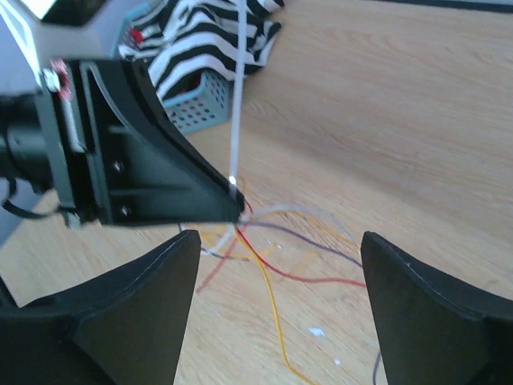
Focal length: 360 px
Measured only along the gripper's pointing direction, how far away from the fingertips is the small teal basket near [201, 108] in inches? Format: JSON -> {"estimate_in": 13.8}
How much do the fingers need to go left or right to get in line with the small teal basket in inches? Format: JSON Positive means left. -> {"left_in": 4.9}
